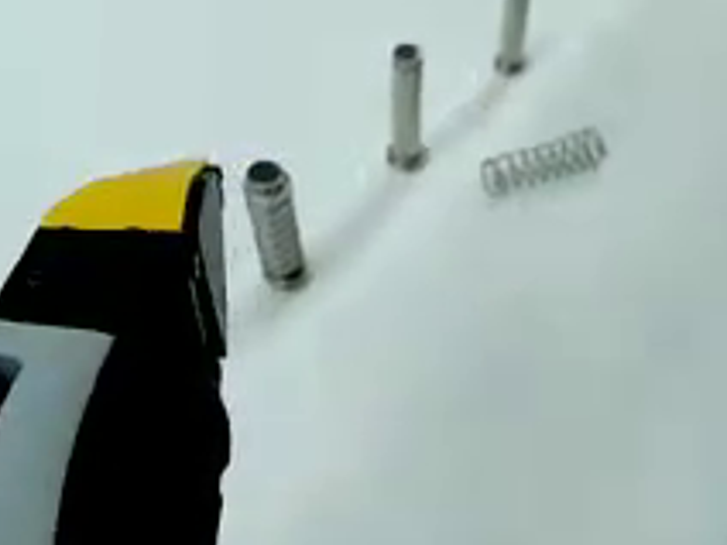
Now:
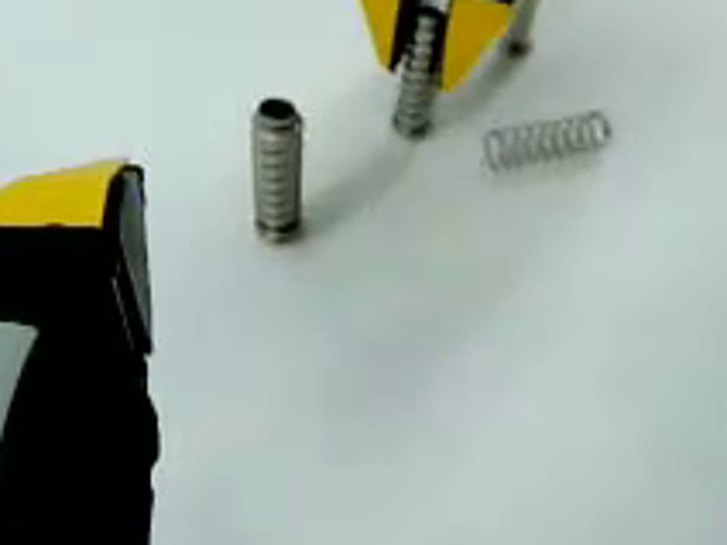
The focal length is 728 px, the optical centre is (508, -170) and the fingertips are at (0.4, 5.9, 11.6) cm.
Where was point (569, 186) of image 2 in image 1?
[568, 208]
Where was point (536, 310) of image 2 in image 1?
[537, 336]
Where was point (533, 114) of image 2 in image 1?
[527, 137]
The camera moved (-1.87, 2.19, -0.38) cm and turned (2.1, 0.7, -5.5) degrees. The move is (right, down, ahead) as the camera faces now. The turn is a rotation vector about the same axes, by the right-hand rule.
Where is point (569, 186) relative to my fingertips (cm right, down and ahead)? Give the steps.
In image 1: (568, 208)
Lens distortion: too large to triangulate
Estimated depth ≈ 26.4 cm
Right of the camera ≈ 2.4 cm
Down from the camera ≈ 14.2 cm
From the fingertips = (right, down, depth) - fingertips = (2.4, 14.2, 26.4) - (0.4, 5.9, 11.6) = (2.0, 8.3, 14.8) cm
Would closing now pinch that exact spot? no
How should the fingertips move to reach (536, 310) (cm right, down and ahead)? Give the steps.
In image 1: (537, 336)
Lens distortion: too large to triangulate
Estimated depth ≈ 20.4 cm
Right of the camera ≈ 0.9 cm
Down from the camera ≈ 16.0 cm
From the fingertips = (right, down, depth) - fingertips = (0.9, 16.0, 20.4) - (0.4, 5.9, 11.6) = (0.5, 10.1, 8.8) cm
Would closing now pinch that exact spot? no
